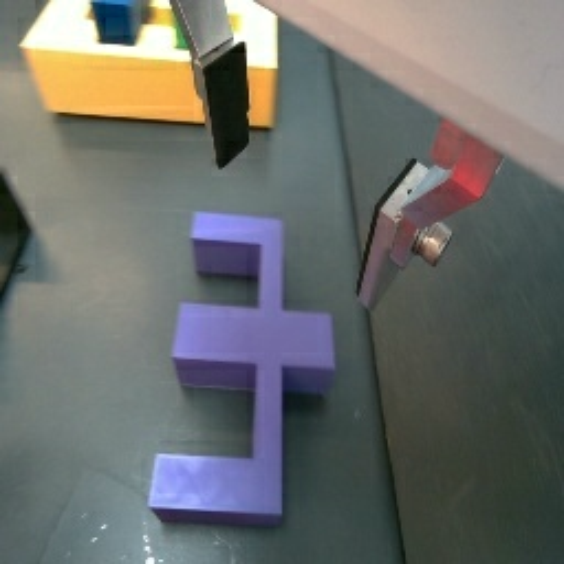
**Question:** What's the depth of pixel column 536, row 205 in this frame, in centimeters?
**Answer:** about 19.7 cm

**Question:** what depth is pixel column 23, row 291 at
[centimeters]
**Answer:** about 25.5 cm

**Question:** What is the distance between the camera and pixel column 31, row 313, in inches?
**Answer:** about 9.7 in

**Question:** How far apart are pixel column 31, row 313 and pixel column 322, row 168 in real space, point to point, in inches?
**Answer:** about 10.4 in

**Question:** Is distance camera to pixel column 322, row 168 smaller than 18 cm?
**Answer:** no

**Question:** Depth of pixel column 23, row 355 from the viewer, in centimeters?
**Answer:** about 23.2 cm

